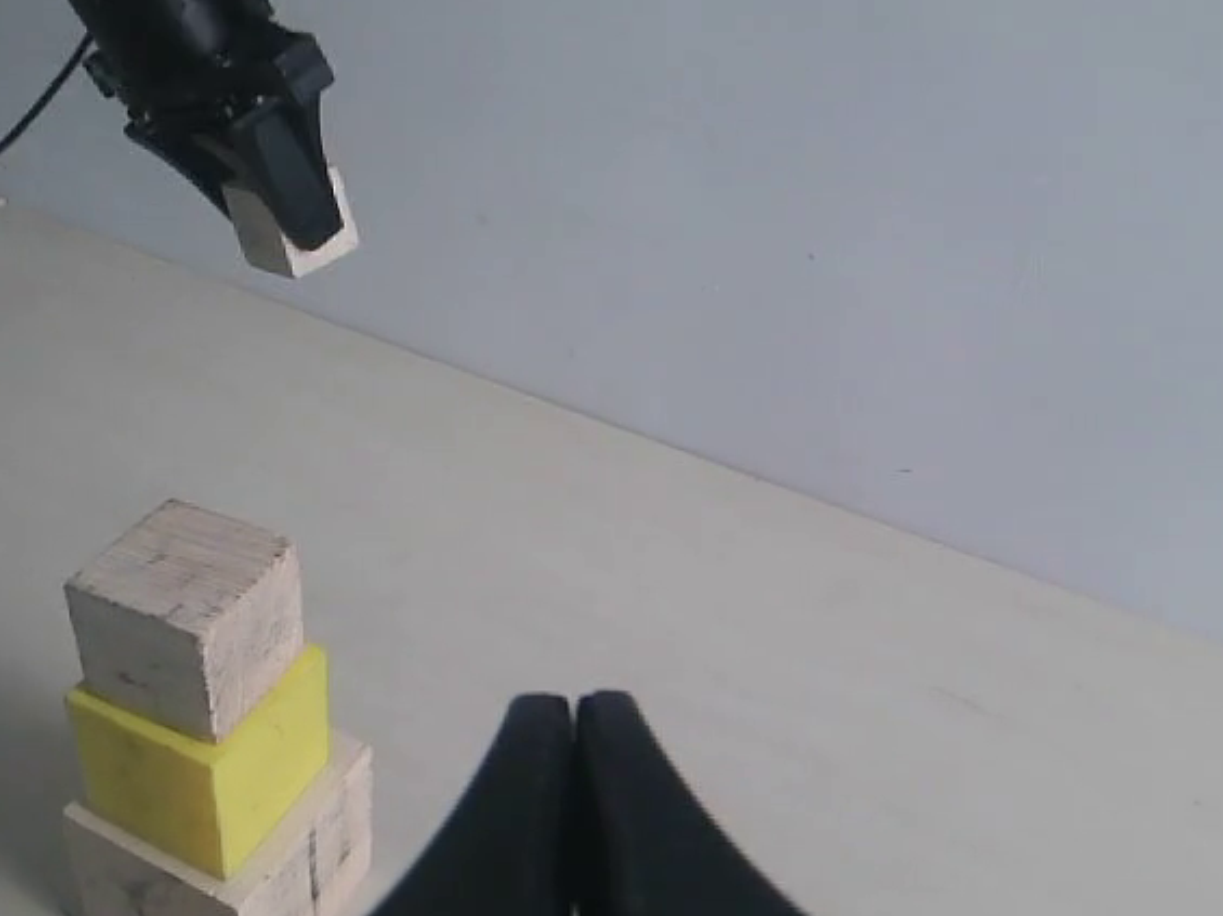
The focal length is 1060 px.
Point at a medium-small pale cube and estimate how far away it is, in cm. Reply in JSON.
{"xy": [185, 613], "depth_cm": 31.6}
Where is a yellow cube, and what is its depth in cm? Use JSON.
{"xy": [204, 800], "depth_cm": 34.4}
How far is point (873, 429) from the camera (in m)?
0.698
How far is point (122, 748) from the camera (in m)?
0.349
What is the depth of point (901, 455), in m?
0.696
